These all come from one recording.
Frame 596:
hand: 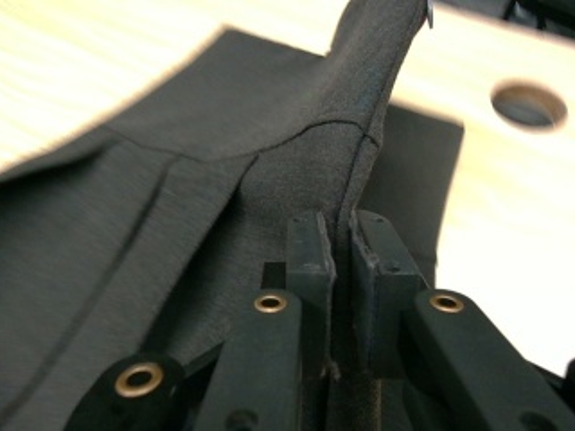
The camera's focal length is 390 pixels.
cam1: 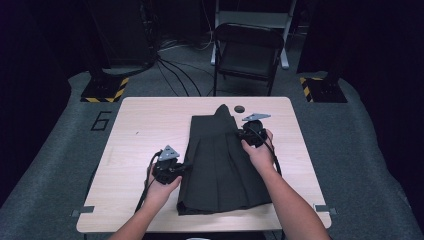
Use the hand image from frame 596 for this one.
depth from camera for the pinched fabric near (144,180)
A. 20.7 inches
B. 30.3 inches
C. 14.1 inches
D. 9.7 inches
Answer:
D.
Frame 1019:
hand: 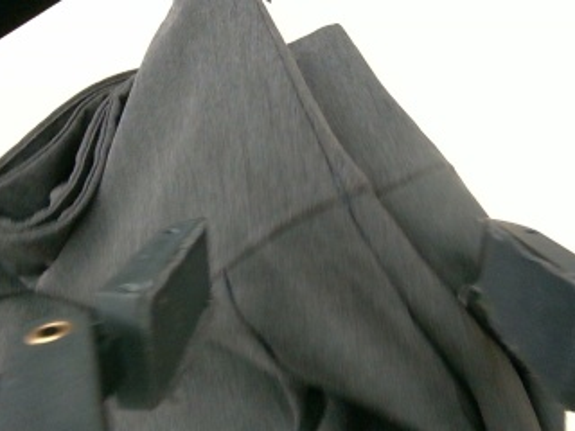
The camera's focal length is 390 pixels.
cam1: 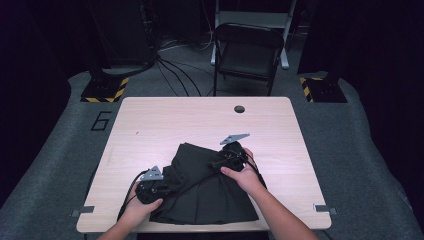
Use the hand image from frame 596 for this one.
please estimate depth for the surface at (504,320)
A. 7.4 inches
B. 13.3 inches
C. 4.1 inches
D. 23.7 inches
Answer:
A.
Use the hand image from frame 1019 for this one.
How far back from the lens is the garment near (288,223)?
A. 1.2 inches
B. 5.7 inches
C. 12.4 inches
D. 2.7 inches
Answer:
B.
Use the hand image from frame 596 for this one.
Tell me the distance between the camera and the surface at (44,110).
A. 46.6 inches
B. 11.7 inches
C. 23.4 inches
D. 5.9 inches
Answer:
B.
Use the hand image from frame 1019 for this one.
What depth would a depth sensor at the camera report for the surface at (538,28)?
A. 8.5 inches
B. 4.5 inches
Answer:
A.
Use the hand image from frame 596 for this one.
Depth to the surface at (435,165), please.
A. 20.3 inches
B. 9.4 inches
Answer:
B.
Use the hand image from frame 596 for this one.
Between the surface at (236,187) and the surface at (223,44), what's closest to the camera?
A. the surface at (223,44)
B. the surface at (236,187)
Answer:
B.
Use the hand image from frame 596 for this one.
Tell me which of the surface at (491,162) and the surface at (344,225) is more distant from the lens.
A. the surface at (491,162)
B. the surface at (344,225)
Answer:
A.
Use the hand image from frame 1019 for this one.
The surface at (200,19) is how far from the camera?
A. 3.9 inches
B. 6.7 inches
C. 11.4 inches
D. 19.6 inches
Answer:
B.
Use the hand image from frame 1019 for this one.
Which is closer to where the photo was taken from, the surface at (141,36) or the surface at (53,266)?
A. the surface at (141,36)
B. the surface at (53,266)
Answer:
B.
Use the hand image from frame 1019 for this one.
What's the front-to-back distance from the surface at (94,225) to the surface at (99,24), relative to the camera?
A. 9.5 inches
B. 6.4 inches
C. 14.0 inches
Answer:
B.
